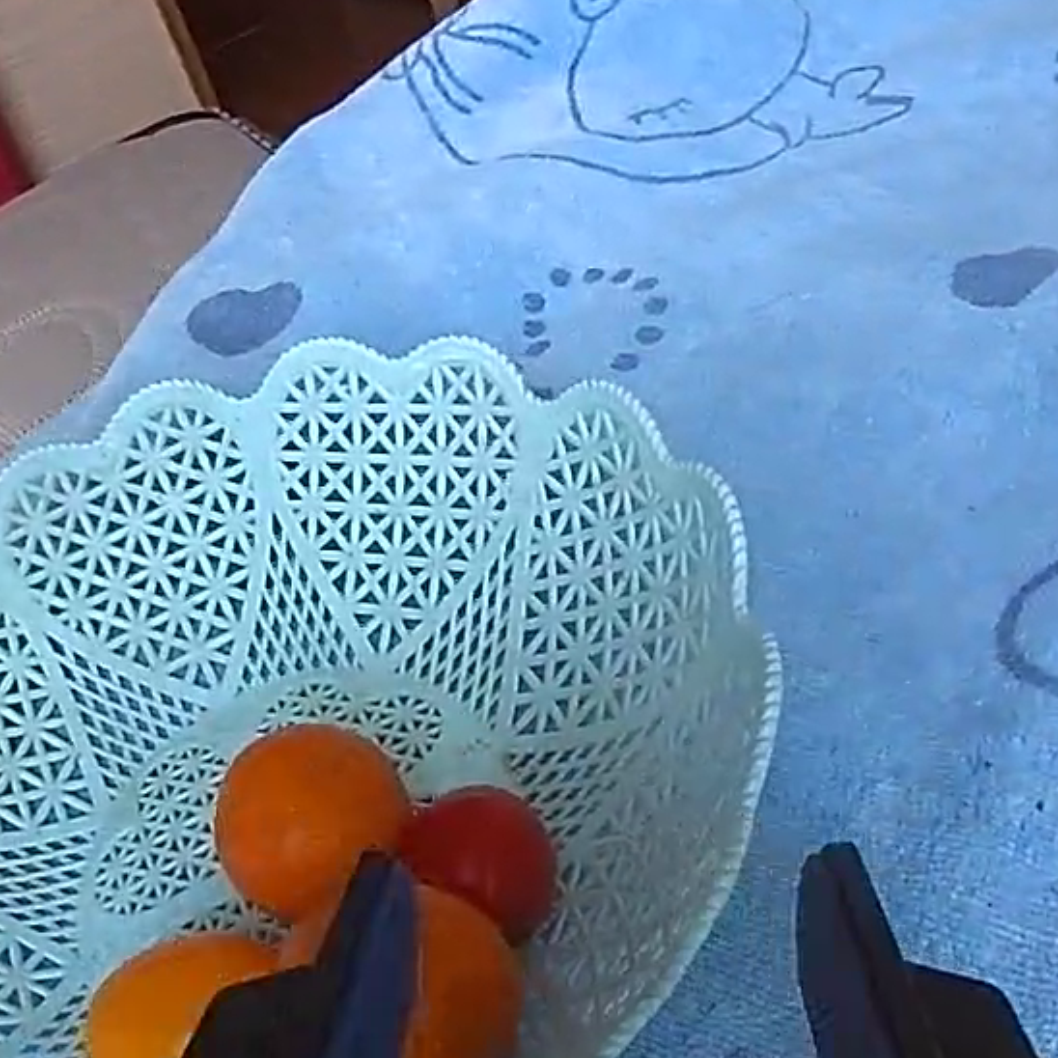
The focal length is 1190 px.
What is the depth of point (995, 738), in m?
0.219
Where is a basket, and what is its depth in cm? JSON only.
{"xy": [450, 562], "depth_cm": 27.8}
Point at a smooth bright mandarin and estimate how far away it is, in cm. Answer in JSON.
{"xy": [311, 798], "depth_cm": 21.1}
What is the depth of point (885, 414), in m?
0.295
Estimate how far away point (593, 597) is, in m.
0.252
